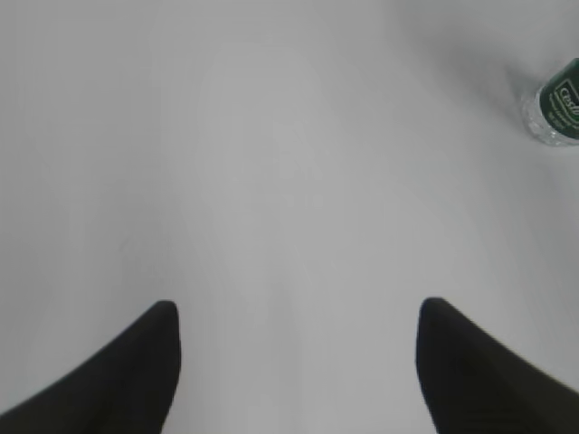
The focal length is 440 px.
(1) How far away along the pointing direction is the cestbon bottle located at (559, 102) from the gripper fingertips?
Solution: Around 25.9 centimetres.
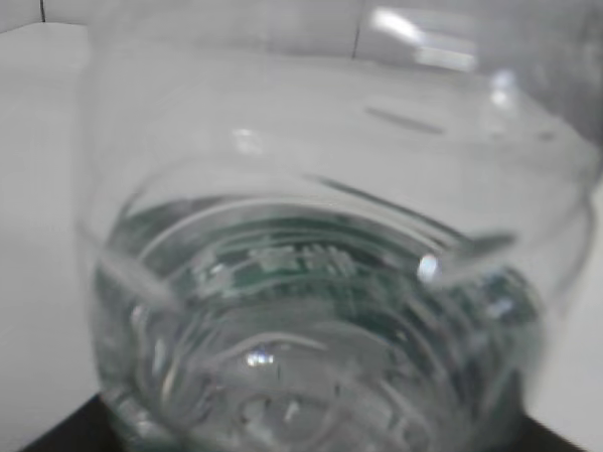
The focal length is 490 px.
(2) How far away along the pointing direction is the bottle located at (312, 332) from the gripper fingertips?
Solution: Around 6.4 centimetres.
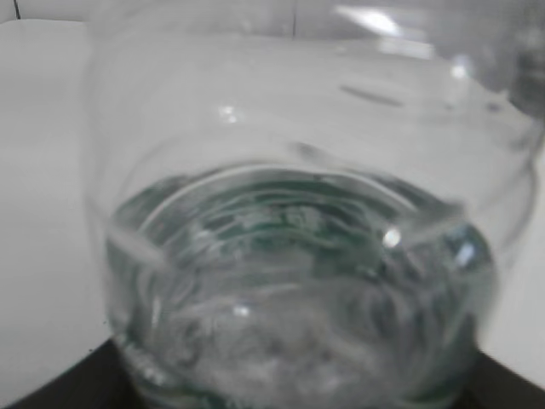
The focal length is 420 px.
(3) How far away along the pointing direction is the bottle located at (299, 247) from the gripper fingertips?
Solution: Around 9.1 centimetres.
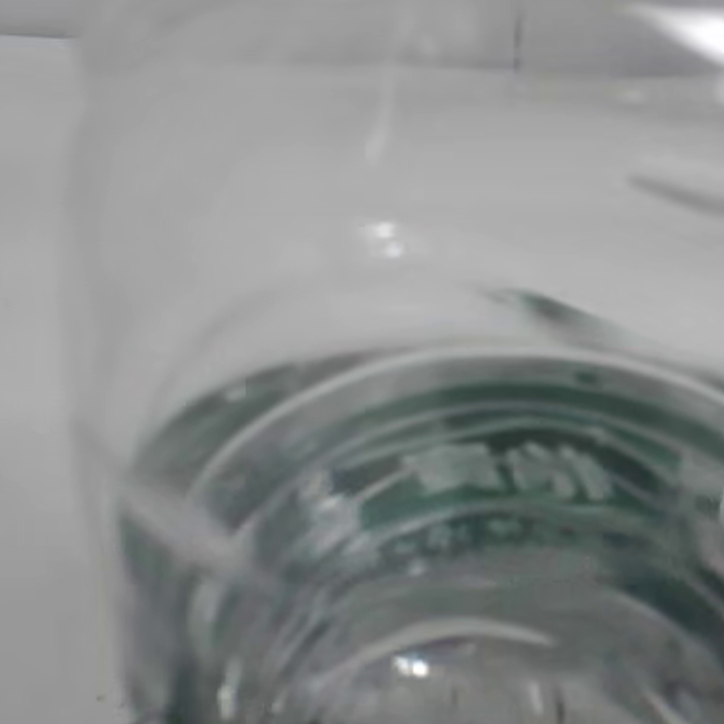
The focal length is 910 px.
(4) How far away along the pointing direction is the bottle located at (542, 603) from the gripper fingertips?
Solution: Around 6.4 centimetres.
